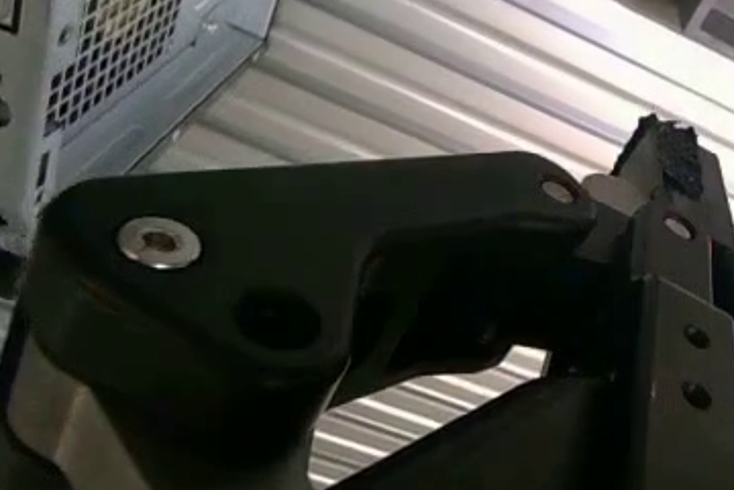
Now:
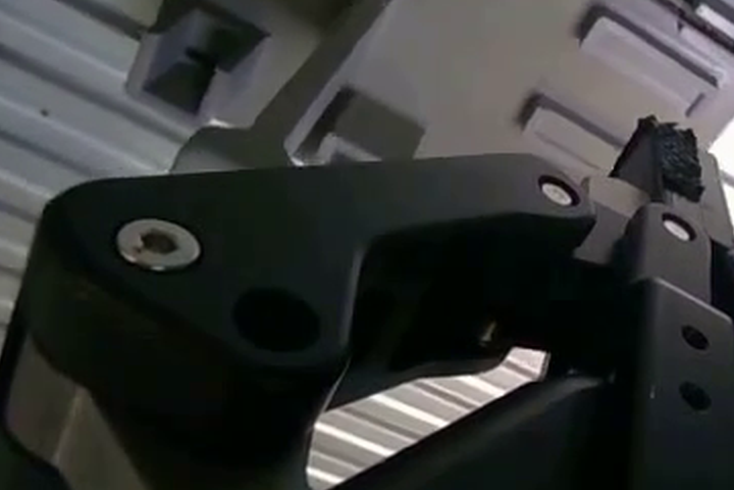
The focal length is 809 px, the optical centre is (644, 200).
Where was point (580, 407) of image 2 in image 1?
on the gripper
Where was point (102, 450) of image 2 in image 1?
on the gripper
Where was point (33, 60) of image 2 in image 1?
out of view
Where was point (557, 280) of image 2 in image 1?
on the gripper
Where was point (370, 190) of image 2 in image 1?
on the gripper
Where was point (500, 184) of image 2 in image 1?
on the gripper
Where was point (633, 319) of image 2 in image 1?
on the gripper
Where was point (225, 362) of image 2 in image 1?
on the gripper
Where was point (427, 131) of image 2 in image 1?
out of view
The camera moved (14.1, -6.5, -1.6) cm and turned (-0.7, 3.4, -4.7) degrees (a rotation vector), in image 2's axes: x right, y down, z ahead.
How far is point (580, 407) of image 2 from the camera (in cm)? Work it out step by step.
Same point in image 1: it moves with the camera, so can't triangulate
Estimated depth ≈ 8.4 cm
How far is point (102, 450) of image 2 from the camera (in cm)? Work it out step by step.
Same point in image 1: it moves with the camera, so can't triangulate
Estimated depth ≈ 6.6 cm
